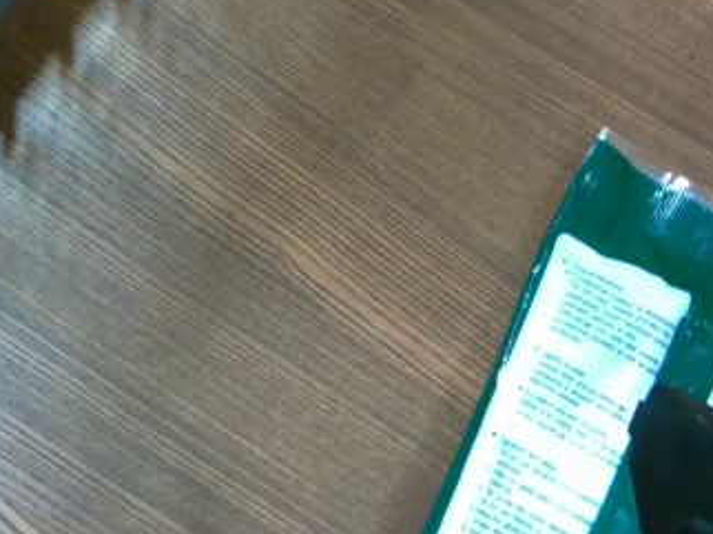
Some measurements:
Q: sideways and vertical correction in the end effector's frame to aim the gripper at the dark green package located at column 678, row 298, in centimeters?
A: The gripper should go 15.4 cm right and 8.6 cm down.
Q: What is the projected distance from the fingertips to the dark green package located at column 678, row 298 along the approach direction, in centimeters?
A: Something like 14.9 cm.
